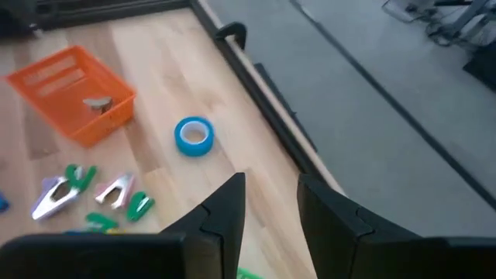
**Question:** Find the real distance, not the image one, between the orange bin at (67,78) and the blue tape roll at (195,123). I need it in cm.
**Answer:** It comes to 23.5 centimeters.

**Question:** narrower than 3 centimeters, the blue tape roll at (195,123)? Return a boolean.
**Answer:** false

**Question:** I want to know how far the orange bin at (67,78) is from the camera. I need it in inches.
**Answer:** About 16.6 inches.

